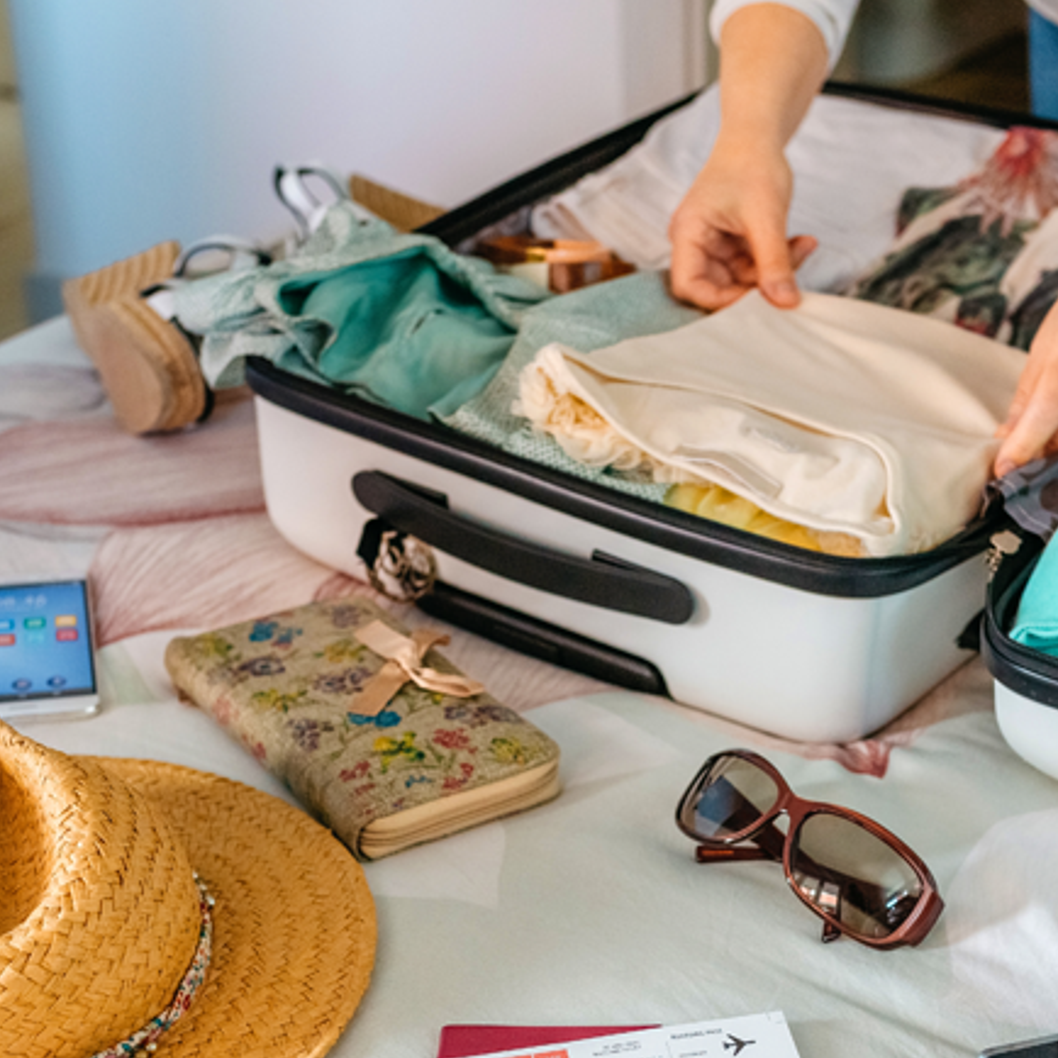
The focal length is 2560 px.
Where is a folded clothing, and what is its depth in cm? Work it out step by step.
Pixel: (793, 415)
Opposite edges: (520, 391), (993, 430)
Apparent span = sqrt((993 - 520)^2 + (430 - 391)^2) = 475 px
Physical span: about 23.2 cm
Distance = focal length * physical span / apparent span = 2560 * 23.2 / 475 = 125.0 cm
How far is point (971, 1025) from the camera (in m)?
1.062
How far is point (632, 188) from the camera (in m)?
1.647
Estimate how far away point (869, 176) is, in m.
1.669
